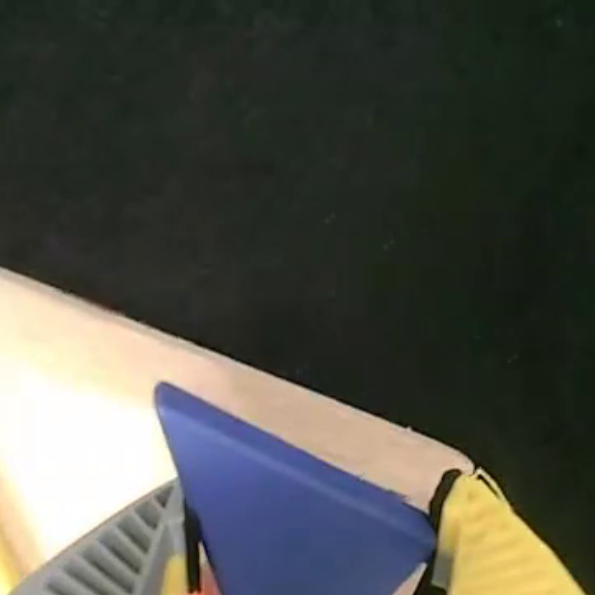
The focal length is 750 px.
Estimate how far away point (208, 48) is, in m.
0.121
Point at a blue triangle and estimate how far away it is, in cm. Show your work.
Position in the image: (310, 544)
Opposite edges: (208, 554), (384, 490)
Apparent size = √((384 − 208)² + (554 − 490)²) = 187 px
True size ≈ 3.0 cm
Depth = focal length × true size ÷ apparent size = 750 × 3.0 ÷ 187 = 12.0 cm
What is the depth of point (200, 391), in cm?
13.1
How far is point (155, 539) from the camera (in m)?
0.106
